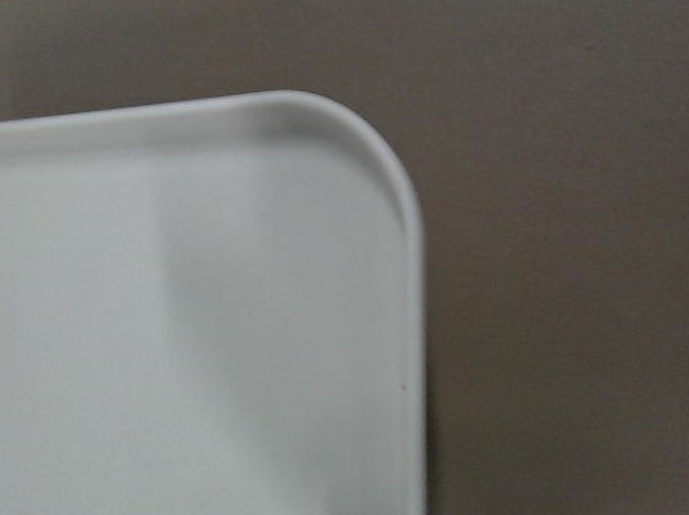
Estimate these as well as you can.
Need the closer of pixel column 591, row 434 and pixel column 77, row 95 to the camera. pixel column 591, row 434
Need the closer of pixel column 586, row 128 and pixel column 256, row 63 to the camera. pixel column 586, row 128
Compute the depth of pixel column 554, row 292 in camera coordinates. Report lengths in cm. Number only. 24.5
